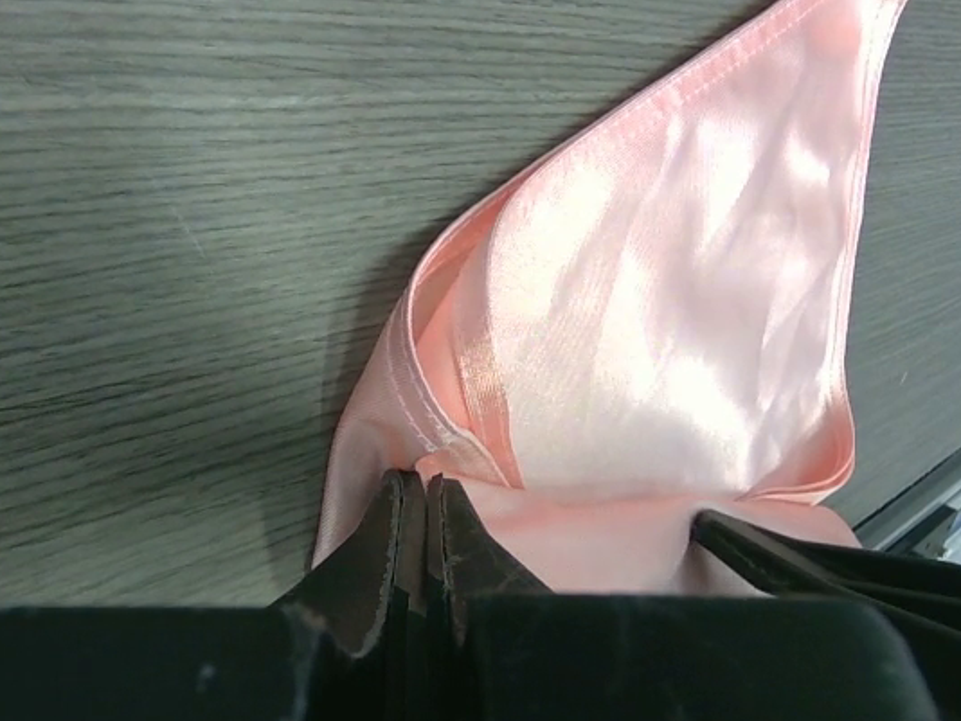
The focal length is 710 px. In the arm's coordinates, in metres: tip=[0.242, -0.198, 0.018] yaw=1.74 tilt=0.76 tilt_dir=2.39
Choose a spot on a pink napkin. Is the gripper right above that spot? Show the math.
Pink napkin: pixel (610, 353)
Going straight down, the gripper lands at: (399, 472)
Error right in the picture ≈ 0.063 m
Error up in the picture ≈ 0.015 m
Picture right, in the arm's axes = (cos(yaw), sin(yaw)) = (cos(1.74), sin(1.74)) = (-0.168, 0.986)
Picture up, in the arm's axes = (-sin(yaw), cos(yaw)) = (-0.986, -0.168)
Move = error right × picture right + error up × picture up = 0.063 × (-0.168, 0.986) + 0.015 × (-0.986, -0.168) = (-0.025, 0.060) m
New position = tip + move = (0.242, -0.198) + (-0.025, 0.060) = (0.217, -0.138) m
Length of the move = √((-0.025)² + 0.060²) = 0.065 m
Lined up (within 0.02 m)? 0.065 ≥ 0.02, so no
